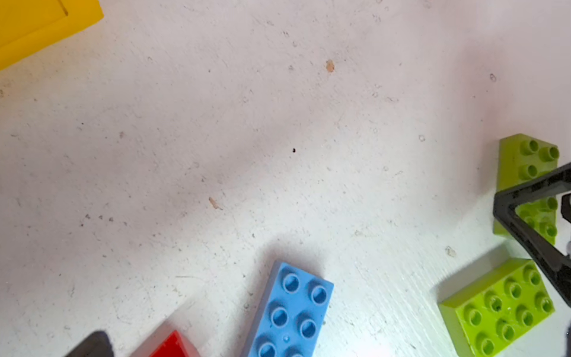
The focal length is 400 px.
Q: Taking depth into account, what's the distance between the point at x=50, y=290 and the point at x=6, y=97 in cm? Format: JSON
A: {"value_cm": 9.6}
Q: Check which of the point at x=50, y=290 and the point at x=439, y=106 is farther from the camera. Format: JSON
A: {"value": "point at x=439, y=106"}
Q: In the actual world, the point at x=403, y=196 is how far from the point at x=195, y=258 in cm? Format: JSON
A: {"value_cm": 13.1}
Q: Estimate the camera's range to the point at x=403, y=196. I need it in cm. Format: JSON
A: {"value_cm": 25.5}
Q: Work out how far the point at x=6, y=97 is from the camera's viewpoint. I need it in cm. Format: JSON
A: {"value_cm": 21.5}
